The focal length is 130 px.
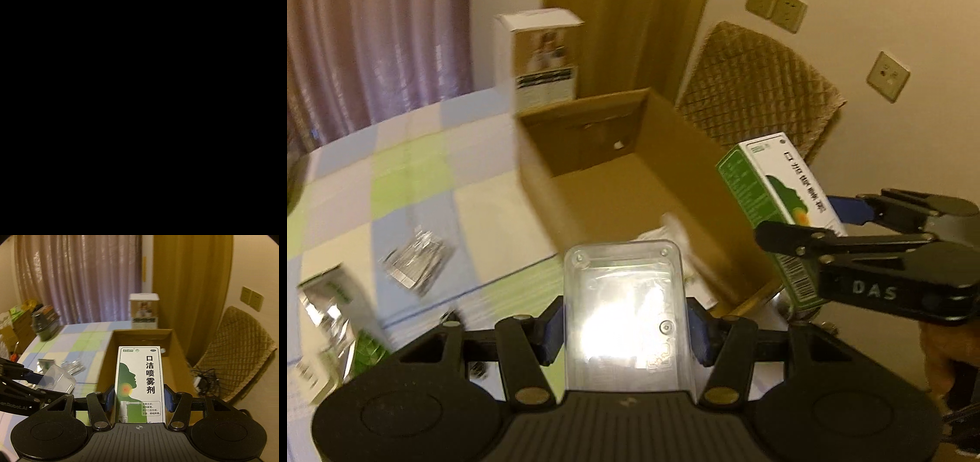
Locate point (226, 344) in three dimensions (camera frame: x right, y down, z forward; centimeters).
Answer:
(51.9, -6.7, 64.8)

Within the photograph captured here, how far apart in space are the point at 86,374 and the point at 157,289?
57.2 cm

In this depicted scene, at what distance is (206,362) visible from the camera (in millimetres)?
847

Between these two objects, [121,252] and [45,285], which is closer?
[121,252]

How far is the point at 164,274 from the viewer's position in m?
0.603

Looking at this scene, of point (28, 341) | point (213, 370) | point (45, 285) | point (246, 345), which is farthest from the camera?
point (45, 285)

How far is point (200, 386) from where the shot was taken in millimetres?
741

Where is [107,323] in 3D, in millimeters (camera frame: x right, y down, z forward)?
(-197, -202, 775)

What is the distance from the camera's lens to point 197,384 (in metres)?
0.726

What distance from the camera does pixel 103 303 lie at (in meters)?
1.550

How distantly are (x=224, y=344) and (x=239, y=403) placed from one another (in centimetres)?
37.8

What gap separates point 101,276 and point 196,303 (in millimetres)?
1171

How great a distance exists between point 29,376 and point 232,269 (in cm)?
103.4

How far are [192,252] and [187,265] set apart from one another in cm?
9.4

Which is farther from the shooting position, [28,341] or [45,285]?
[45,285]

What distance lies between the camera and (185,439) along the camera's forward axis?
47 millimetres

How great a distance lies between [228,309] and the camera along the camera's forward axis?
613 millimetres

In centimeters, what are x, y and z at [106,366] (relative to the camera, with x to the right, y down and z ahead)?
(-9.0, 2.7, 34.7)

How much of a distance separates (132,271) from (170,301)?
88.4cm

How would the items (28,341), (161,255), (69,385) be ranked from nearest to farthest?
(69,385), (161,255), (28,341)

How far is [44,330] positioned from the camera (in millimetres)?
588

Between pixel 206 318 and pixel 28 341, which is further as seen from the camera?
pixel 28 341

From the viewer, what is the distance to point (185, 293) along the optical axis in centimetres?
67.9
